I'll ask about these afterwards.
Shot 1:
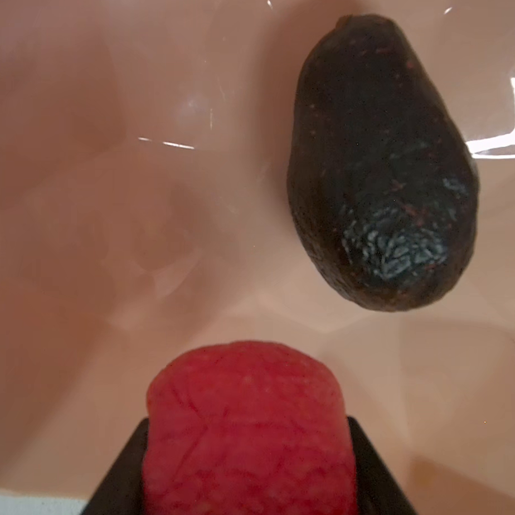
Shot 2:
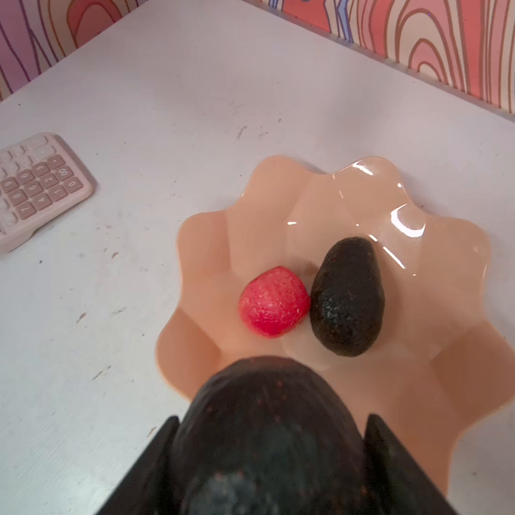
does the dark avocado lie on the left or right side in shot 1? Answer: right
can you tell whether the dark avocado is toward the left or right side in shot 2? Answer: right
